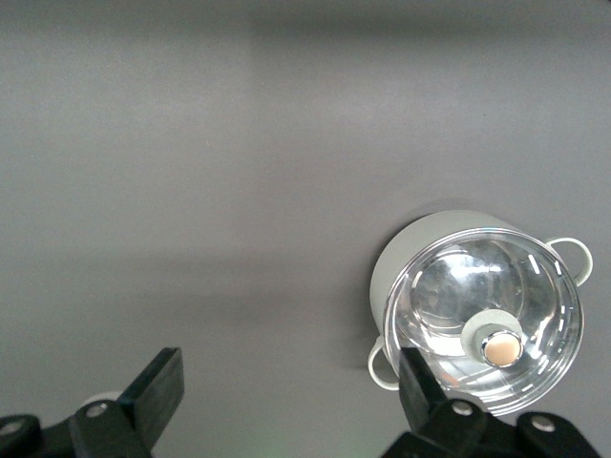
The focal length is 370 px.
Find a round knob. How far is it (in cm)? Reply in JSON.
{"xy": [501, 347], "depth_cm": 39.1}
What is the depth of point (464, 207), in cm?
55.4
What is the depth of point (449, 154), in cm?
53.8
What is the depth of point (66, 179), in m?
0.562
